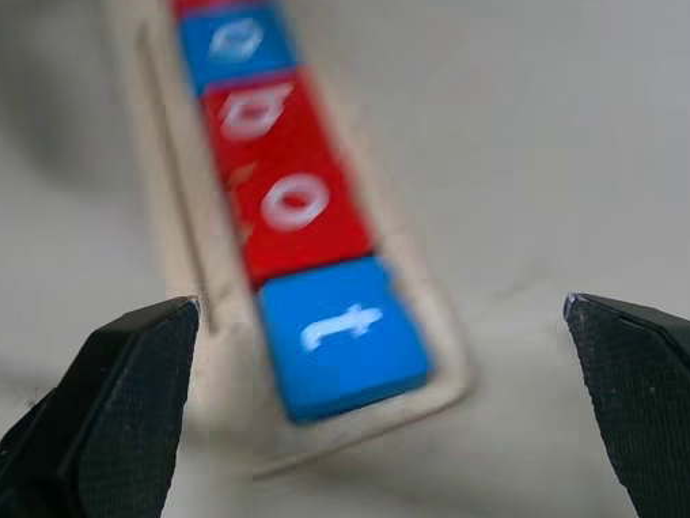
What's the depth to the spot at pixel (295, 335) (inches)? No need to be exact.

The camera is 5 in from the spot at pixel (295, 335).

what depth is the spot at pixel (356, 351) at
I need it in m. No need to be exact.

The camera is 0.12 m from the spot at pixel (356, 351).

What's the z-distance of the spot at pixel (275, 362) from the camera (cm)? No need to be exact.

Roughly 12 cm.

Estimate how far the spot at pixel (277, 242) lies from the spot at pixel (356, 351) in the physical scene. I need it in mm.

32 mm or so.

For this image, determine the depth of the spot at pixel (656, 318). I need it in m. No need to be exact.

That's 0.08 m.

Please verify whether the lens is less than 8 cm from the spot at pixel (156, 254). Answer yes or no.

No

